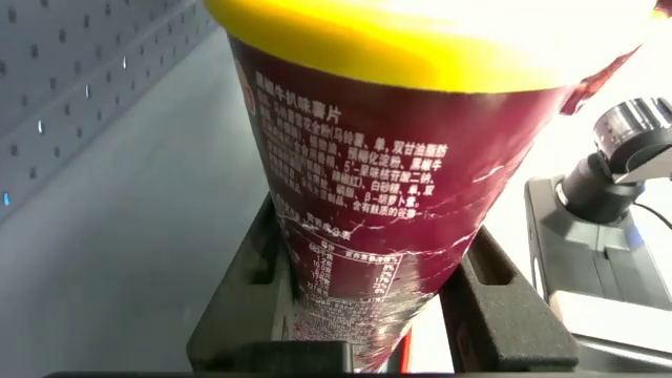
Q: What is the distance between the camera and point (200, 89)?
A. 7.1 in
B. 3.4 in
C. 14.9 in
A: C
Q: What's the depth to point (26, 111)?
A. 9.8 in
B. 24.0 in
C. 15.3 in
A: A
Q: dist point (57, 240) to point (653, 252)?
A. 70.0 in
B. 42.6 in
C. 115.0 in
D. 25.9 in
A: D
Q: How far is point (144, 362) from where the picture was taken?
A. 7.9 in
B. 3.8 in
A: A
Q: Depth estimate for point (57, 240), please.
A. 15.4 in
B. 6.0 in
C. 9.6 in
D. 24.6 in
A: C
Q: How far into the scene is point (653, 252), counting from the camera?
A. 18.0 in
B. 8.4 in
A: A
